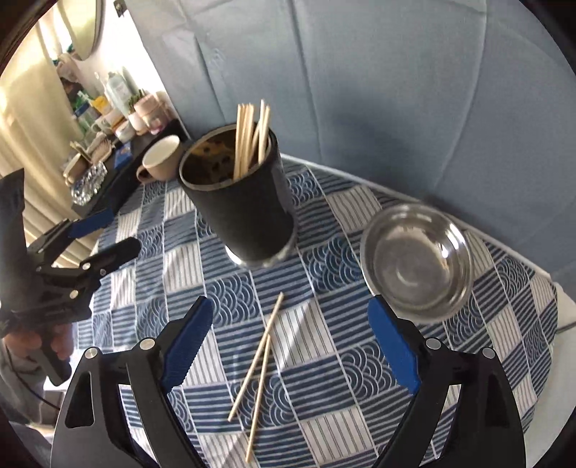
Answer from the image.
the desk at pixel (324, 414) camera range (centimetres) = 20.2
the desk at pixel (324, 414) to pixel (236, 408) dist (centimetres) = 11.0
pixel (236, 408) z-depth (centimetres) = 21.6
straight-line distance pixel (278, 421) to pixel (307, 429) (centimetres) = 3.7
